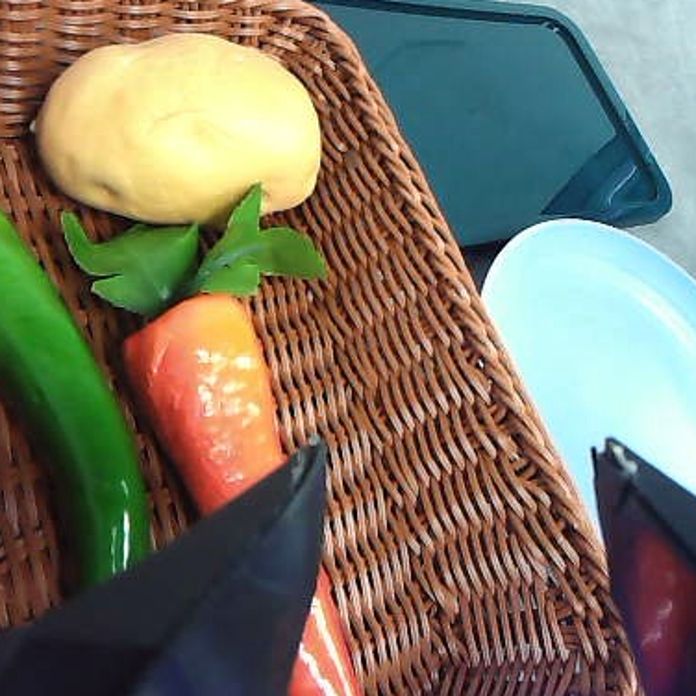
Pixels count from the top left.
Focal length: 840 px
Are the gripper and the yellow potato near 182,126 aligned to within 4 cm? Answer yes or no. no
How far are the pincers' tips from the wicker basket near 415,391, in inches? 7.0 in
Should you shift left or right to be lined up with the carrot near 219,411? left
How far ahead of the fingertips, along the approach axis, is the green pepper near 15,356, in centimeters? 9.7 cm
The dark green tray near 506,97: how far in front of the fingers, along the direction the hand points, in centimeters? 38.5 cm
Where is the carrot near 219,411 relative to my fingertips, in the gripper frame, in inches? left 2.9 in; down 1.9 in; forward 4.3 in
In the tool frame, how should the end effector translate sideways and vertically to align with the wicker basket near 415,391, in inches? left 0.7 in; down 2.7 in
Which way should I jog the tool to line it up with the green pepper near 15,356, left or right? left
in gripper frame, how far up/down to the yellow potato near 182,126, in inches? up 1.1 in
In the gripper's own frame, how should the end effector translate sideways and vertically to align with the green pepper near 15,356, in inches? left 4.9 in; down 1.0 in
